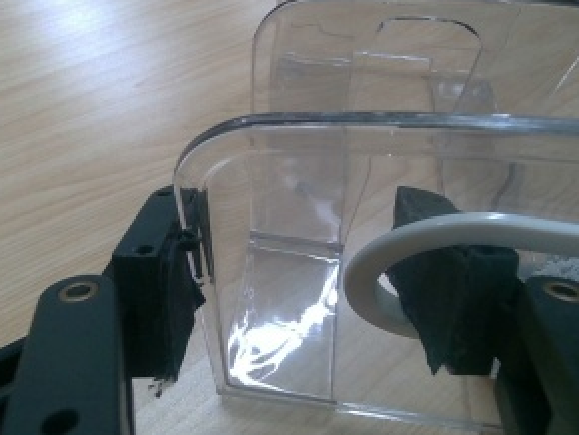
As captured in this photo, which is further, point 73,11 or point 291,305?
point 73,11

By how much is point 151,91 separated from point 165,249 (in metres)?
0.235

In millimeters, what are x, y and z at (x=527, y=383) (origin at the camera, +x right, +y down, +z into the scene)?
(40, 28, 73)

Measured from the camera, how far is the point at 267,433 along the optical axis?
6.59 inches

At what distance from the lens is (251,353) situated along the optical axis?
185 millimetres

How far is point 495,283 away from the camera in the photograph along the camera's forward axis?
0.079 m

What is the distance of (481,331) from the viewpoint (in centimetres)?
8.2

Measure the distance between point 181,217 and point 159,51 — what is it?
0.867 feet

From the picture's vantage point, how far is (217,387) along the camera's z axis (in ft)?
0.577

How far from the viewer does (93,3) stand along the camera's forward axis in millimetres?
348

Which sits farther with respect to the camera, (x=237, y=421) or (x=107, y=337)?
(x=237, y=421)

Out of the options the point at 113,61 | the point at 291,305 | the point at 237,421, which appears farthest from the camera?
the point at 113,61

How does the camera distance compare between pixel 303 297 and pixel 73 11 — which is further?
pixel 73 11

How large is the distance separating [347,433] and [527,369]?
115 mm

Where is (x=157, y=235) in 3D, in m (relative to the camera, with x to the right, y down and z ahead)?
(-0.026, 0.003, 0.082)

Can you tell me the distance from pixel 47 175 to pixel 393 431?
0.219 m

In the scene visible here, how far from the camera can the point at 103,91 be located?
28.4 cm

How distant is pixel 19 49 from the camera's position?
1.008 ft

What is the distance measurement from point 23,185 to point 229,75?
0.149m

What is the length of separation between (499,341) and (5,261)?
21.7cm

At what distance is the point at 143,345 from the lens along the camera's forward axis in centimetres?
8.0

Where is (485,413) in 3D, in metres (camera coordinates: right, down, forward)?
(0.079, 0.079, 0.177)

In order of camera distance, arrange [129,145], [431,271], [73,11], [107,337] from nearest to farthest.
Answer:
[107,337], [431,271], [129,145], [73,11]
